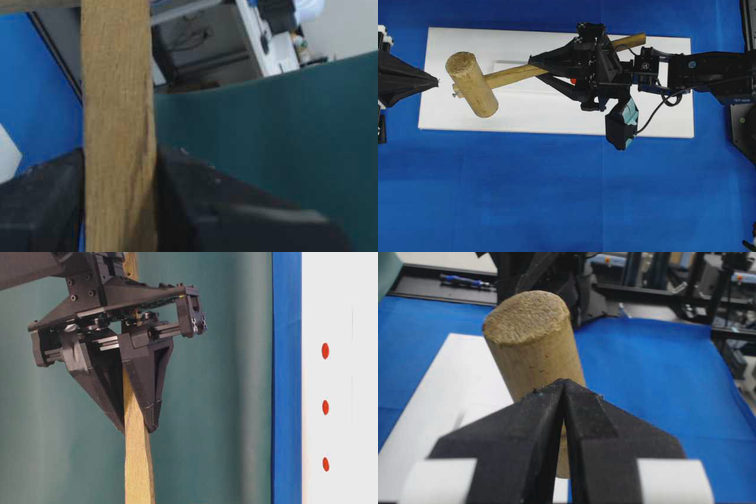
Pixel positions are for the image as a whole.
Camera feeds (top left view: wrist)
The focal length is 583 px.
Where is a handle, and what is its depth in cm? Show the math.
Location: (118, 133)
Opposite edges: (85, 145), (156, 144)
Span in the image = sqrt((156 - 85)**2 + (145 - 144)**2) = 71 px
True span ~ 1.7 cm
Depth = focal length * true span / span in the image = 583 * 1.7 / 71 = 14.0 cm
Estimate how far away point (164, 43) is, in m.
2.258
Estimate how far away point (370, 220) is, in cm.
48.6
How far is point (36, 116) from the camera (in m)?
0.555
